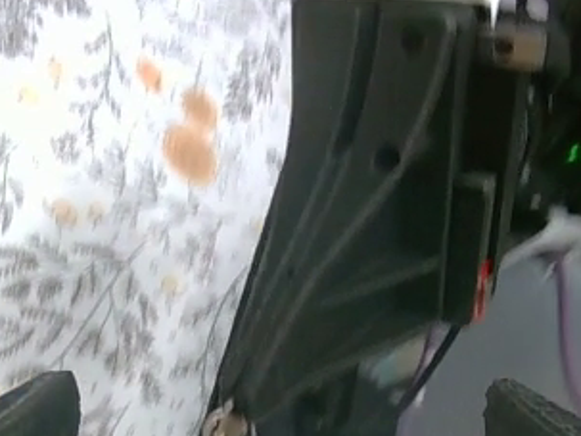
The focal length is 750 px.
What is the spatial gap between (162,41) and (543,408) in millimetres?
424

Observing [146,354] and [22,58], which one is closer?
[146,354]

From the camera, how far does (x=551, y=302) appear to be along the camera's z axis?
74.2 centimetres

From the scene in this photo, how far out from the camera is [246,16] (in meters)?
0.58

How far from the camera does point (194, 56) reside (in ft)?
1.69

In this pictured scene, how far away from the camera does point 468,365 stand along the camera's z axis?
585 millimetres

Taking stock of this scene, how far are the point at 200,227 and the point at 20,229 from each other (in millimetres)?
115

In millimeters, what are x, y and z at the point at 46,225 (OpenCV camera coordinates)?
(-120, 4, 371)

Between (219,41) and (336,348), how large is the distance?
0.36 meters

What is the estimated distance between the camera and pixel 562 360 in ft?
2.30

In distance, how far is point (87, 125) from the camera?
41.9 centimetres

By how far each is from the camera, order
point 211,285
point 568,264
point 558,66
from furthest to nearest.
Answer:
point 568,264 → point 211,285 → point 558,66

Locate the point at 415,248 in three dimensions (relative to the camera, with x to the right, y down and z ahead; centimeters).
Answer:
(3.9, 1.0, 23.8)

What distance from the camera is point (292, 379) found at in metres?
0.21

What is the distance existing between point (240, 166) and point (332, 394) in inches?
6.25

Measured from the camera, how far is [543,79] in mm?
275

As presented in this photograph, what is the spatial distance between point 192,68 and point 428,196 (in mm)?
309

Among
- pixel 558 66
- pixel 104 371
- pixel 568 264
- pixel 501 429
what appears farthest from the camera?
pixel 568 264

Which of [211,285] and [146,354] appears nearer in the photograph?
[146,354]

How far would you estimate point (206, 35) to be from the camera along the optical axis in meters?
0.53

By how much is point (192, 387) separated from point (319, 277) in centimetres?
20.0

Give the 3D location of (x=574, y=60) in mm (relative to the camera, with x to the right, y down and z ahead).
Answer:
(100, -55, 273)

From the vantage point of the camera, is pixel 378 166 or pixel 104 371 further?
pixel 104 371
